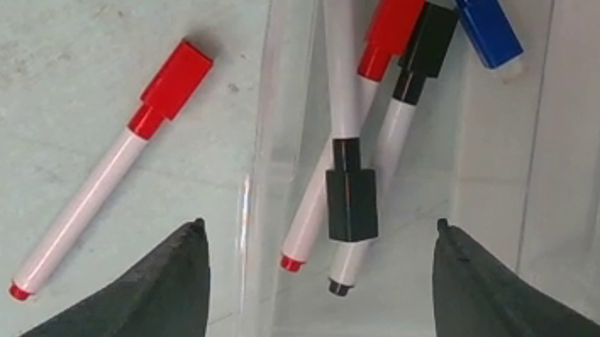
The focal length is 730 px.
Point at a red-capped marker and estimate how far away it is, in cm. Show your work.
Position in the image: (180, 77)
Endpoints: (15, 296), (199, 51)
Apparent span = sqrt((199 - 15)**2 + (296 - 51)**2) = 306 px
True span ~ 10.5 cm
Distance = focal length * true span / apparent span = 730 * 10.5 / 306 = 25.0 cm
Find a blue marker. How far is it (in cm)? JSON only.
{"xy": [483, 17], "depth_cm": 23.7}
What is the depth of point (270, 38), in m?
0.249
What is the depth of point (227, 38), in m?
0.247
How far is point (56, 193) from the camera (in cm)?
25.0
